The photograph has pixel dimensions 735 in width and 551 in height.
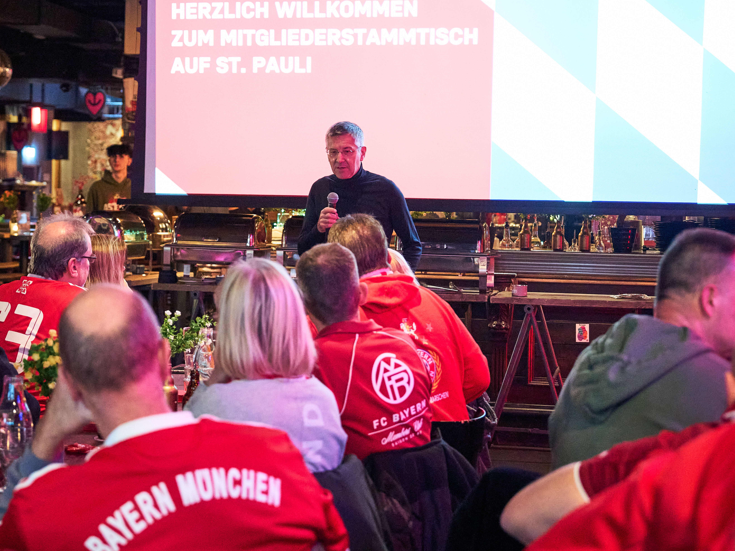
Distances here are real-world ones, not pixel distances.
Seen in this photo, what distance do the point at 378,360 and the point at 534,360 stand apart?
9.93 ft

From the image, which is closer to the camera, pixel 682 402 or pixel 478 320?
pixel 682 402

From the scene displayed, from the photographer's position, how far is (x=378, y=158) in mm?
5460

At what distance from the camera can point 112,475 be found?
1.25m

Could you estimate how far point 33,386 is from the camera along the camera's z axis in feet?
8.78

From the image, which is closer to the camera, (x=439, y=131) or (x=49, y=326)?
(x=49, y=326)

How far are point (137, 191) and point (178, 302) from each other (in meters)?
1.14

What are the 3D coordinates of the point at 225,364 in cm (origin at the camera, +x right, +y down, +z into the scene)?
(-30, 19, 182)

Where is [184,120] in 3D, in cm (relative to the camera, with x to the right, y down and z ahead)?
(-117, -99, 556)

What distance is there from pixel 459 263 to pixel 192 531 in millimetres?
4113

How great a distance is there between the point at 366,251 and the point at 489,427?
2.97 feet

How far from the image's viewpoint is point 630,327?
181 centimetres

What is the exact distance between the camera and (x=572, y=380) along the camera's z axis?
1889mm

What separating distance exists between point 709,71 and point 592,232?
3.74 ft

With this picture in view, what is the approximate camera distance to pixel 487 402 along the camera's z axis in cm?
334

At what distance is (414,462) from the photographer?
2180mm

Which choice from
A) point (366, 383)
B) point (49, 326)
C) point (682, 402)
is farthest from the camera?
point (49, 326)

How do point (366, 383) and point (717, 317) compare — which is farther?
point (366, 383)

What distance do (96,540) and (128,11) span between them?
6.64 m

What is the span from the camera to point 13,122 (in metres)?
15.7

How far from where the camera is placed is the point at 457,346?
9.92 ft

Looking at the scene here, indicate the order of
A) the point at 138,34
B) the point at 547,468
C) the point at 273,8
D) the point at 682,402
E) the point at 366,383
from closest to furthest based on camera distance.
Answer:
1. the point at 682,402
2. the point at 366,383
3. the point at 547,468
4. the point at 273,8
5. the point at 138,34

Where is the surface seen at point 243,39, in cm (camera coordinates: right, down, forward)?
(-77, -146, 542)
